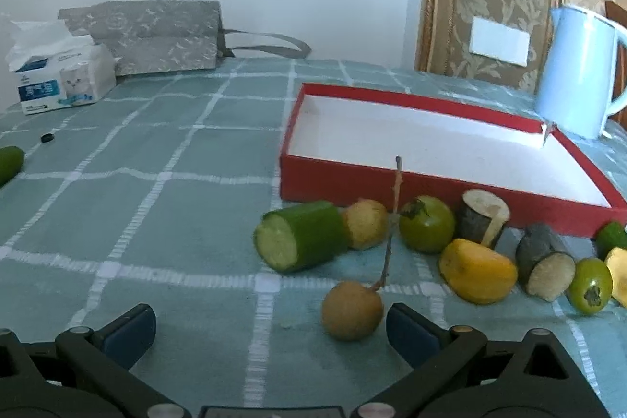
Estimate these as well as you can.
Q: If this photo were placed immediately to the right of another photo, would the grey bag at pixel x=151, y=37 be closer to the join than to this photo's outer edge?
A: Yes.
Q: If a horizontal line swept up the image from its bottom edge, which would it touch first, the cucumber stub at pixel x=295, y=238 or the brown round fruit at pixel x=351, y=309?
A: The brown round fruit.
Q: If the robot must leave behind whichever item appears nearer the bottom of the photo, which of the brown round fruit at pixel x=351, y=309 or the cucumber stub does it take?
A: The cucumber stub.
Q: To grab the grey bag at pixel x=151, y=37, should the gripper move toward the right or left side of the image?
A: Left.
